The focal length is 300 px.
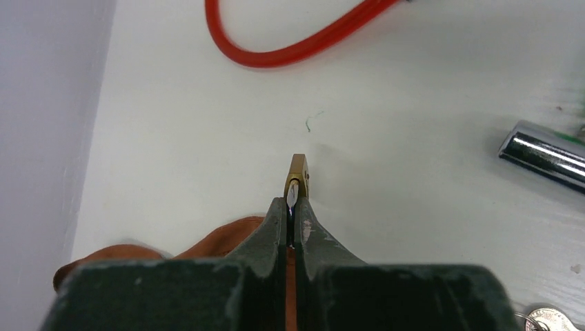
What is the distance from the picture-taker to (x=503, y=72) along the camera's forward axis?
0.146 m

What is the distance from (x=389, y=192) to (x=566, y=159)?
81 mm

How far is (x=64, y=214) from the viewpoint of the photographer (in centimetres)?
47.4

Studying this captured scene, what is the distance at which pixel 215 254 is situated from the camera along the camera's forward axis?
24.7 cm

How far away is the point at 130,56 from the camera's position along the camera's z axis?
403mm

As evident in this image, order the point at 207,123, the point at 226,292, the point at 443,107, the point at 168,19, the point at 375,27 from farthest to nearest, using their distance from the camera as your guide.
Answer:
1. the point at 168,19
2. the point at 207,123
3. the point at 375,27
4. the point at 443,107
5. the point at 226,292

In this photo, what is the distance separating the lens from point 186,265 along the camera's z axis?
0.035 meters

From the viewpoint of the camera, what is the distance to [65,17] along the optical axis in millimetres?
422

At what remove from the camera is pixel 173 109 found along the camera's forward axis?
32.6 centimetres

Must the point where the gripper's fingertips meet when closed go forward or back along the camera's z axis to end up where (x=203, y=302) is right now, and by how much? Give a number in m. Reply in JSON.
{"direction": "back", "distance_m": 0.117}

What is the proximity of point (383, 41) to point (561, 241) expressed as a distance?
0.138m

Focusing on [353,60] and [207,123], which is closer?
[353,60]

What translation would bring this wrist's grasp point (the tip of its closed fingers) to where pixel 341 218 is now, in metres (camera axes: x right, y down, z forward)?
(0.031, 0.015, 0.044)

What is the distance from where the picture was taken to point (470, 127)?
6.03 inches

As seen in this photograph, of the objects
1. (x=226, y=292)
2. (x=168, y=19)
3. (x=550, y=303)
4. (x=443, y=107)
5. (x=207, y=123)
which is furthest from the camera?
(x=168, y=19)

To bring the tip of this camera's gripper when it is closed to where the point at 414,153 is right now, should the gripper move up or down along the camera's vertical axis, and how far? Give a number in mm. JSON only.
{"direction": "up", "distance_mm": 26}

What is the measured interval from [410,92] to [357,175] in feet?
0.193

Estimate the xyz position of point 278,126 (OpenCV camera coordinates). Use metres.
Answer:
(-0.015, -0.031, 0.232)

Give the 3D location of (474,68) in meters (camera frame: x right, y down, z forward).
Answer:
(0.092, -0.051, 0.154)

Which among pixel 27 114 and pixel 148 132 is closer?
pixel 148 132

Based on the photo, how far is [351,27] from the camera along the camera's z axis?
191 millimetres

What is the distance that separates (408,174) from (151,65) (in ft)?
1.104

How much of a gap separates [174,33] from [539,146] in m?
0.353

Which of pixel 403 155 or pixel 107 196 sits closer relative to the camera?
pixel 403 155

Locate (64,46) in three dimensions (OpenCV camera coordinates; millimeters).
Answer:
(-337, -174, 427)

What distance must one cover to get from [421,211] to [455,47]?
91 mm

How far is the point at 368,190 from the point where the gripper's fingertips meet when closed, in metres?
0.057
